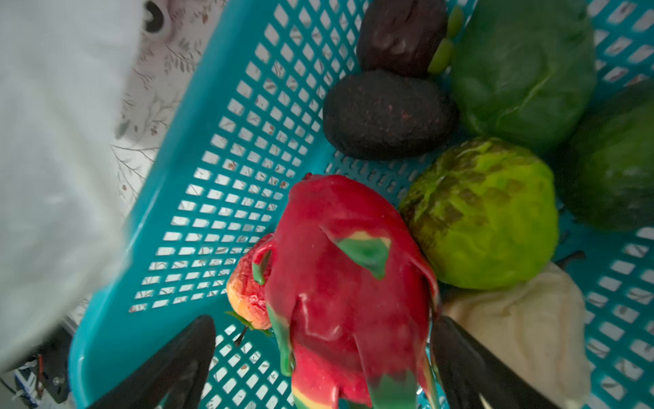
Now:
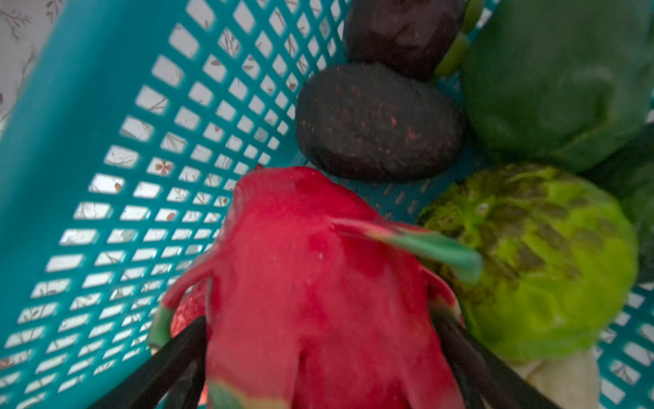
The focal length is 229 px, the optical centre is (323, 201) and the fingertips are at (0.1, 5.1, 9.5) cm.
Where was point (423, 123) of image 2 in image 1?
[413, 107]
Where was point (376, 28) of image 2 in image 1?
[376, 45]
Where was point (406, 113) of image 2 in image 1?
[399, 100]
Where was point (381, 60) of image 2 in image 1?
[382, 66]
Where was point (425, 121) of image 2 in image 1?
[414, 104]
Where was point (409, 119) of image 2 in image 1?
[402, 105]
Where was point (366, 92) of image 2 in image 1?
[369, 89]
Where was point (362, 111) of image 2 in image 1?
[366, 103]
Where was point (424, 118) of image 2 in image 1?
[414, 103]
